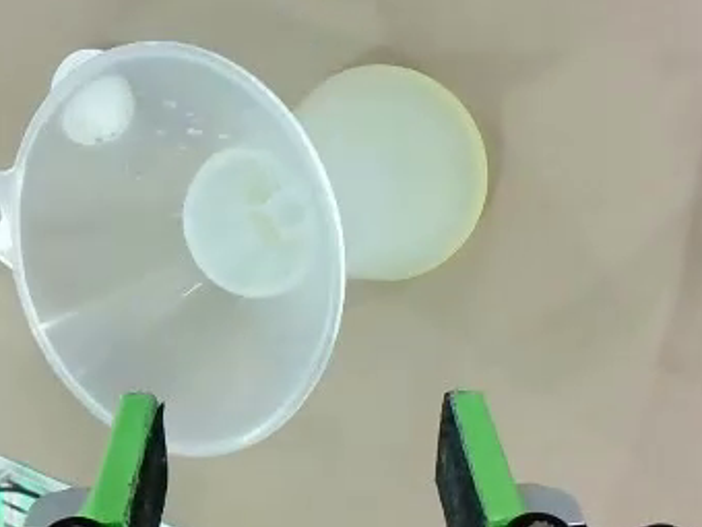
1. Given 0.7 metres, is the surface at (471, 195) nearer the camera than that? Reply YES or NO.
YES
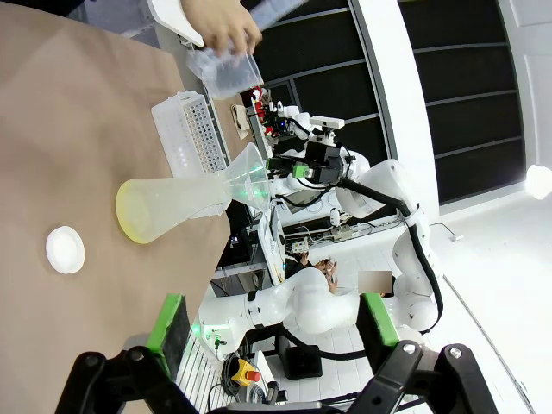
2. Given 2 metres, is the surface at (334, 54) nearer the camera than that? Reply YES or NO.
NO
